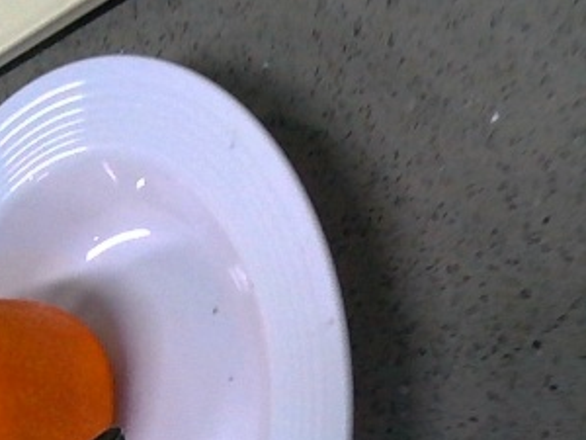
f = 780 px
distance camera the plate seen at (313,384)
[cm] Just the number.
19.6
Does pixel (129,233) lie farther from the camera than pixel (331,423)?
yes
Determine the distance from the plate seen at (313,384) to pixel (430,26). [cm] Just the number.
10.9
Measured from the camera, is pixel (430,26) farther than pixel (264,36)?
no
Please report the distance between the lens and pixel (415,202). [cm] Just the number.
22.1
